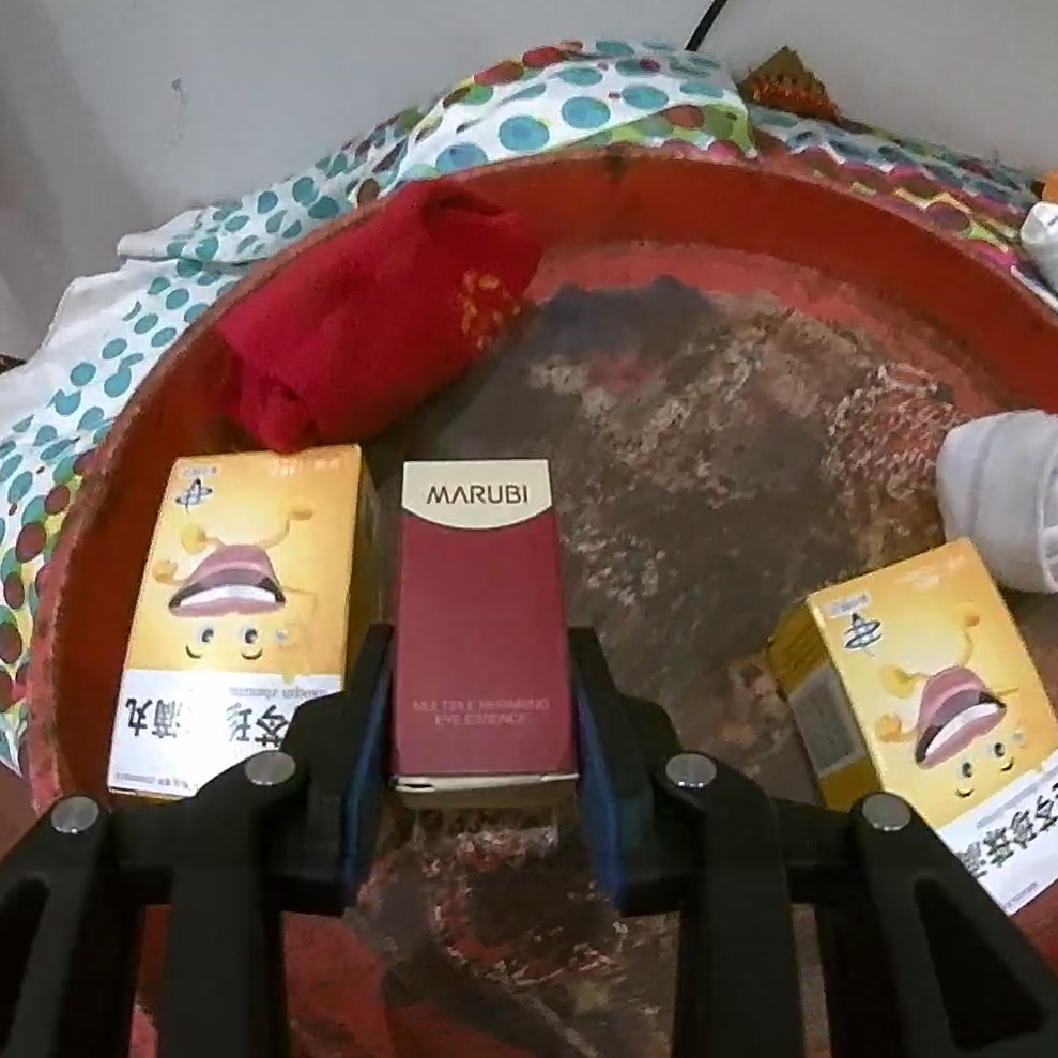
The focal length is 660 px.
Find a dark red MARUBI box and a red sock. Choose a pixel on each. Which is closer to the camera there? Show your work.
Dark red MARUBI box: pixel (479, 608), depth ~ 10.5 cm
Red sock: pixel (372, 308), depth ~ 15.8 cm
Depths: 10.5 < 15.8
Answer: dark red MARUBI box
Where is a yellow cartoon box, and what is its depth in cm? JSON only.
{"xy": [244, 618], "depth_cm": 12.9}
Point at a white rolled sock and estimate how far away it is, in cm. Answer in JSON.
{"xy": [1025, 506], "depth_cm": 12.2}
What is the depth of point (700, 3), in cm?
32.1
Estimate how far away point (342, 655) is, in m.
0.124
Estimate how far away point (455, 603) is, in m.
0.105
